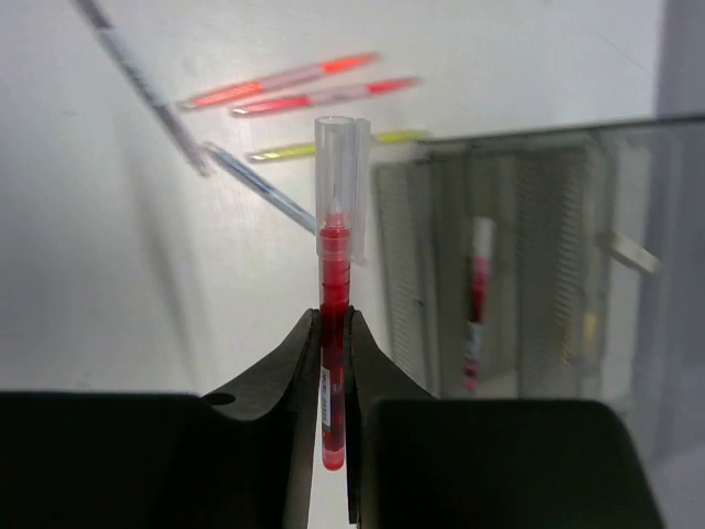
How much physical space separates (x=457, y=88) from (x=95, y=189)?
29.5 centimetres

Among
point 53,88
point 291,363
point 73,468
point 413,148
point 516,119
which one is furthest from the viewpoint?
point 516,119

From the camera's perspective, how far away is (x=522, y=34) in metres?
0.391

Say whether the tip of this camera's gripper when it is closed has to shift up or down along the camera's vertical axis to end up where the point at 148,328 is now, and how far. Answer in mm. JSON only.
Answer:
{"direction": "down", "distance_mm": 25}

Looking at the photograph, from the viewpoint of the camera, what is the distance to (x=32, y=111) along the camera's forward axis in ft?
0.828

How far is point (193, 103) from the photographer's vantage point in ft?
0.943

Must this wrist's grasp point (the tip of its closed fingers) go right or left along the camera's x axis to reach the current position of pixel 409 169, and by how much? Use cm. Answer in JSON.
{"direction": "right", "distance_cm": 5.5}

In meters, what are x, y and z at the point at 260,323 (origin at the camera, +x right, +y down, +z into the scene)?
(-0.073, 0.041, 0.341)

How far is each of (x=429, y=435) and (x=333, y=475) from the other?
0.411 m

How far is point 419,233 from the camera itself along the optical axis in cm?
38.8

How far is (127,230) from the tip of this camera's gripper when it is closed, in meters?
0.204

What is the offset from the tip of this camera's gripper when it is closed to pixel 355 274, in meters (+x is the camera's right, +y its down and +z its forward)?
(0.008, -0.013, 0.219)

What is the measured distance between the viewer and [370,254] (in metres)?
0.370

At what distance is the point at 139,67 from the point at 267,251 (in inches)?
5.77

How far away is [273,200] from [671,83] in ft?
1.493

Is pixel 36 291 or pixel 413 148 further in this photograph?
pixel 413 148

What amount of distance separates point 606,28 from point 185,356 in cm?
50.6

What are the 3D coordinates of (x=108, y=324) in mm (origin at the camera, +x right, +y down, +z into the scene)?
(-168, 37, 294)

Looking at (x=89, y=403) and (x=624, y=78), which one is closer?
(x=89, y=403)

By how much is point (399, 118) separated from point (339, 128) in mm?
64

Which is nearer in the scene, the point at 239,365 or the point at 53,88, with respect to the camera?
the point at 53,88

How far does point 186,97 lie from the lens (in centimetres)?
28.5

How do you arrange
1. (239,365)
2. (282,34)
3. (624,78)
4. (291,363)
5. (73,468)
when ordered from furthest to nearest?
(624,78)
(239,365)
(282,34)
(291,363)
(73,468)

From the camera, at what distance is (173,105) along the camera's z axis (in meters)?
0.283

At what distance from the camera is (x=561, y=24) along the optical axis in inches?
16.08

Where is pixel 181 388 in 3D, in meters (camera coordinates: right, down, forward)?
(-0.130, 0.089, 0.324)

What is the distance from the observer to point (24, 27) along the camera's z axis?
0.799 ft
